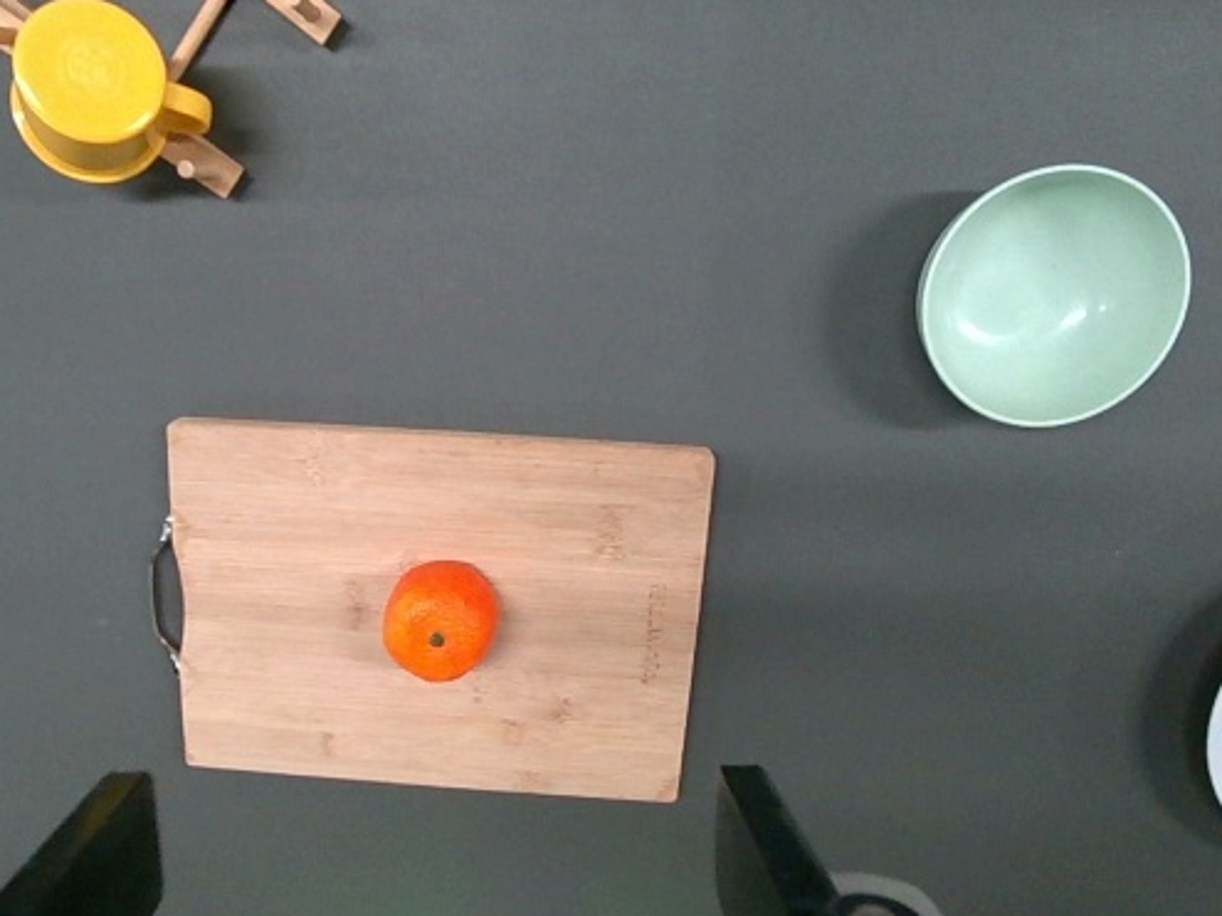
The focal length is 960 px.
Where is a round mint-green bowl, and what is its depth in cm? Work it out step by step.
Position in the image: (1055, 285)
Endpoints: (1001, 185), (1111, 406)
Span in the image = sqrt((1111 - 1001)**2 + (406 - 185)**2) = 247 px
True span ~ 13.1 cm
Depth = focal length * true span / span in the image = 960 * 13.1 / 247 = 50.9 cm
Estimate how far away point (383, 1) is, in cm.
52.3
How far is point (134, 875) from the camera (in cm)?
14.3
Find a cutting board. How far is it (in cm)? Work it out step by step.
Position in the image: (299, 522)
Endpoints: (183, 594), (696, 625)
Span in the image = sqrt((696 - 183)**2 + (625 - 594)**2) = 514 px
True span ~ 32.4 cm
Depth = focal length * true span / span in the image = 960 * 32.4 / 514 = 60.5 cm
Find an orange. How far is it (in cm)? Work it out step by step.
Position in the image: (440, 613)
Endpoints: (415, 672), (469, 563)
Span in the image = sqrt((469 - 415)**2 + (672 - 563)**2) = 122 px
True span ~ 7.2 cm
Depth = focal length * true span / span in the image = 960 * 7.2 / 122 = 56.7 cm
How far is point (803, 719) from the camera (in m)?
0.619
